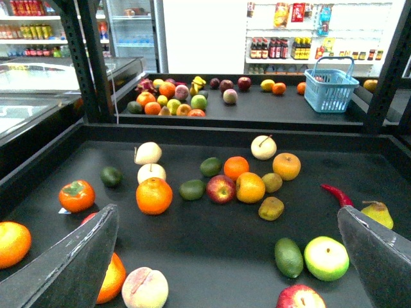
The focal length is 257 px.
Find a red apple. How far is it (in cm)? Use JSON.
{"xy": [221, 188], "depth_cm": 70.4}
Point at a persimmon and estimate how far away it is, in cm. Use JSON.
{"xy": [76, 195], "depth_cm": 66.2}
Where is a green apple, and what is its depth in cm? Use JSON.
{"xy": [327, 258], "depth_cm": 51.1}
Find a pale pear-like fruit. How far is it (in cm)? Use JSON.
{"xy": [148, 152], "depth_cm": 86.4}
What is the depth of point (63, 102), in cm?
106.3
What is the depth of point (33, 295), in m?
0.059
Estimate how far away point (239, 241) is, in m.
0.612
